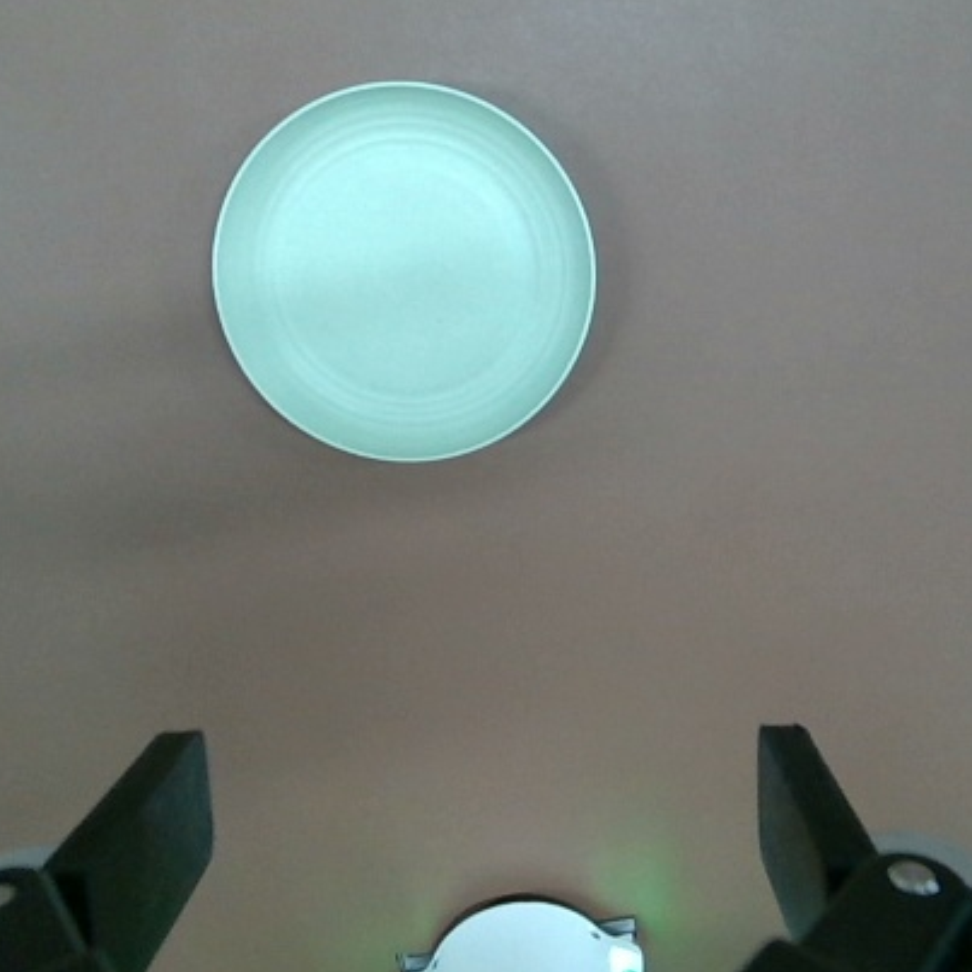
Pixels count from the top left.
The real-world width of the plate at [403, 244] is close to 22.5 cm.
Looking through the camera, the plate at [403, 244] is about 55.9 cm away.
